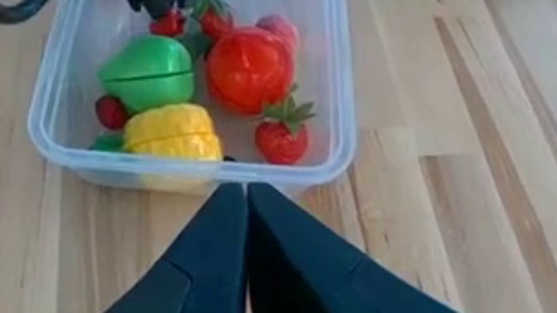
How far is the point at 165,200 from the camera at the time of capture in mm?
352

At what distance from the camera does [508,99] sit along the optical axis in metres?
0.422

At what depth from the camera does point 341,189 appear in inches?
14.66

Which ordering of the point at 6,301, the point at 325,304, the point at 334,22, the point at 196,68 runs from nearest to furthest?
the point at 325,304 < the point at 6,301 < the point at 334,22 < the point at 196,68

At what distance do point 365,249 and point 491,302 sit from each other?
7.2 centimetres

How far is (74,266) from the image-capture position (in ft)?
1.068

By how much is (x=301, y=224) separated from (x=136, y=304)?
0.032 m

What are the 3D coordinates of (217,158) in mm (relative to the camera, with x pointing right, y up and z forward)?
(-35, -1, 332)

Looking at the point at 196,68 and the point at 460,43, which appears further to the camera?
the point at 460,43

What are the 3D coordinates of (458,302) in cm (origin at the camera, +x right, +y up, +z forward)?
(9.6, -7.9, 35.0)

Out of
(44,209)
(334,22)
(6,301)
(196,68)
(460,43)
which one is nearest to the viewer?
(6,301)

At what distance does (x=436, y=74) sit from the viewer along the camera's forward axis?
0.425m

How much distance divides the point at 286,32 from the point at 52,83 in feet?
0.522

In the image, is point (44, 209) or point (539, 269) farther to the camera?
point (539, 269)

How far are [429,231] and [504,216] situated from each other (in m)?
0.048

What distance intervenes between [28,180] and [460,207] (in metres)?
0.260

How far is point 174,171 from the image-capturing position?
0.303m

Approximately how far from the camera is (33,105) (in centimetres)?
30.4

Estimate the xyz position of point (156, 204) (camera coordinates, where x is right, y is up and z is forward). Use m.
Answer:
(-0.073, -0.028, 0.351)

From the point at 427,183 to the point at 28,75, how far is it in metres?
0.267

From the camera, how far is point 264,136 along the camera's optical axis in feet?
1.188

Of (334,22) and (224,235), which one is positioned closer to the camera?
(224,235)

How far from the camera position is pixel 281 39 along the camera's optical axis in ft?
1.243
